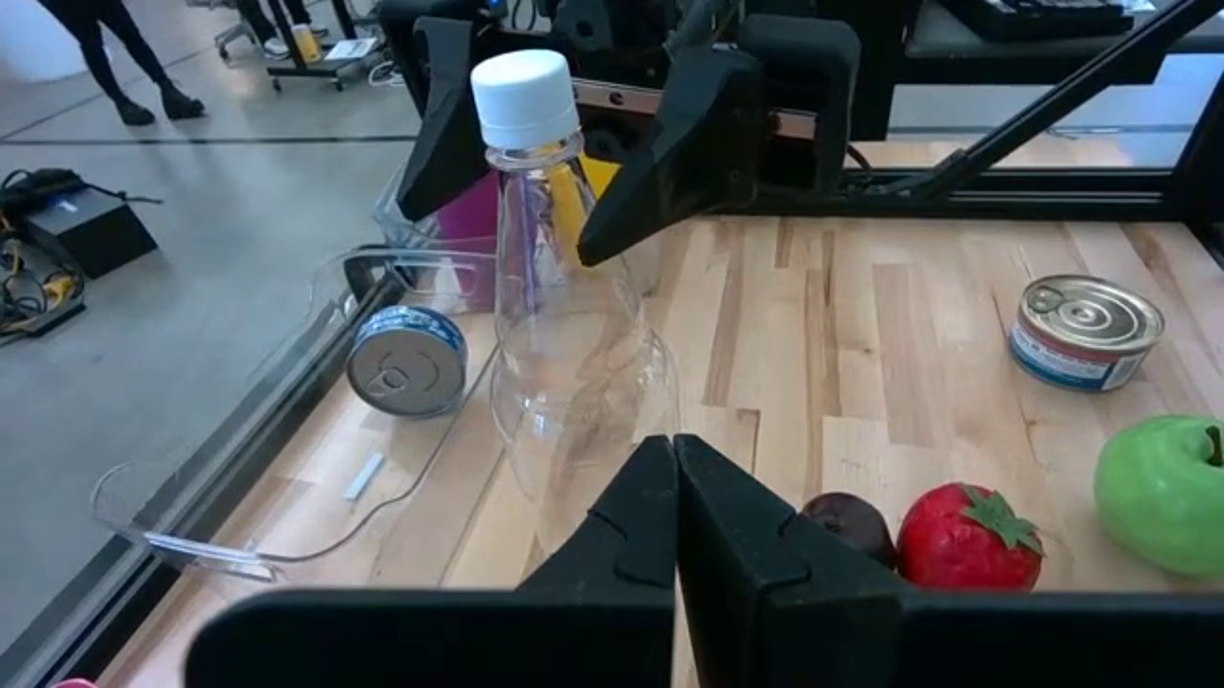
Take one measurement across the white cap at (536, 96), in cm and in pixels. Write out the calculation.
Physical size ≈ 2.7 cm
Opposite edges: (476, 109), (570, 90)
Size in the image = √((570 - 476)² + (109 - 90)²) = 96 px
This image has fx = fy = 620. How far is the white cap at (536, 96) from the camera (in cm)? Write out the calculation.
Depth = focal length · physical size / size in the image = 620 · 2.7 / 96 = 17.4 cm
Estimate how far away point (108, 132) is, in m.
3.835
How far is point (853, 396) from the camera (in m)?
0.453
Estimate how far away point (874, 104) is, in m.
0.869
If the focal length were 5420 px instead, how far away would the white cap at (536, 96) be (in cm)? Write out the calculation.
Depth = focal length · physical size / size in the image = 5420 · 2.7 / 96 = 152.4 cm
